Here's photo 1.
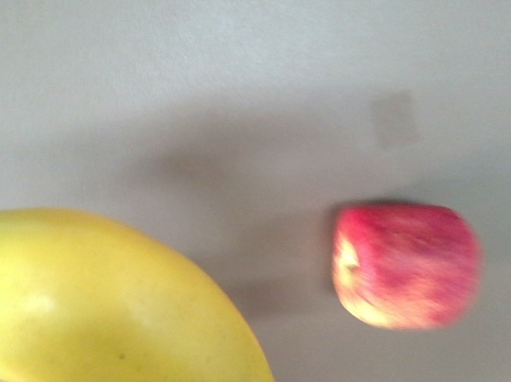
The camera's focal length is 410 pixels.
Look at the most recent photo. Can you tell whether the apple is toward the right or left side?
right
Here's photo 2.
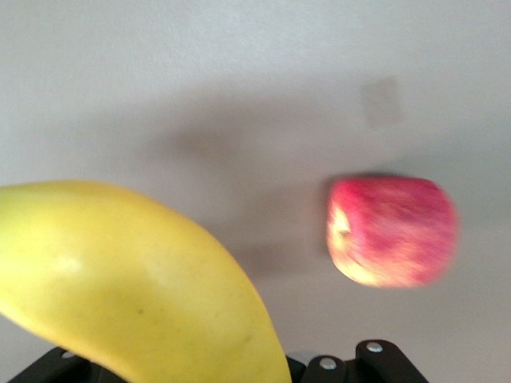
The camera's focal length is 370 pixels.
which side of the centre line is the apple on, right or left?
right
